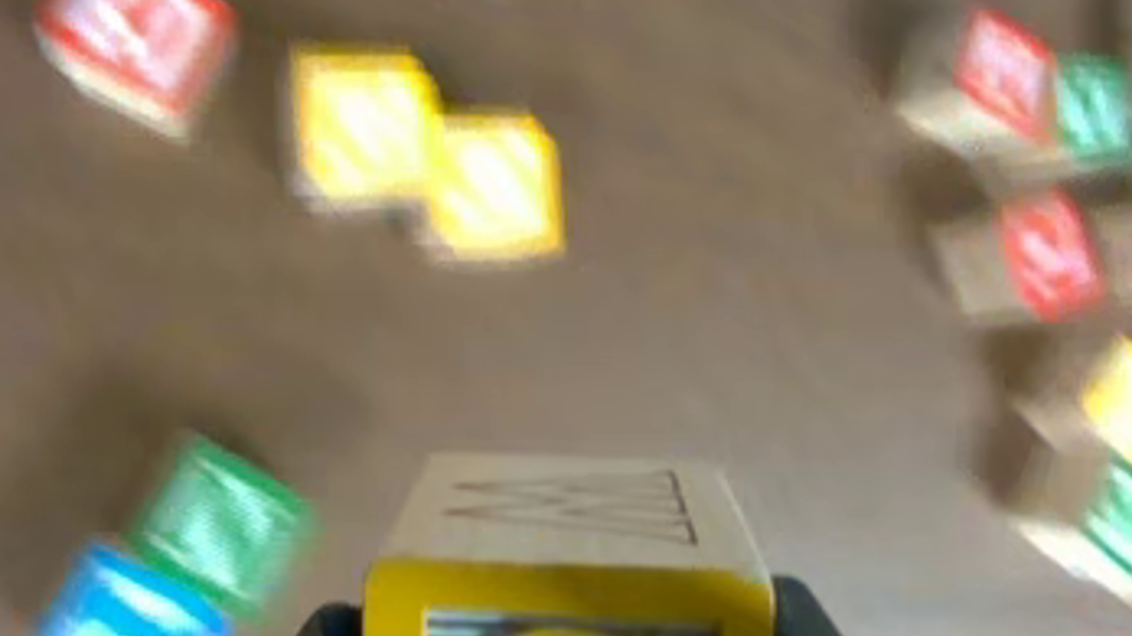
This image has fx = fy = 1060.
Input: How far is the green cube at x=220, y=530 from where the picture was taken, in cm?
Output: Roughly 24.1 centimetres
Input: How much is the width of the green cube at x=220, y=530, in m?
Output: Roughly 0.034 metres
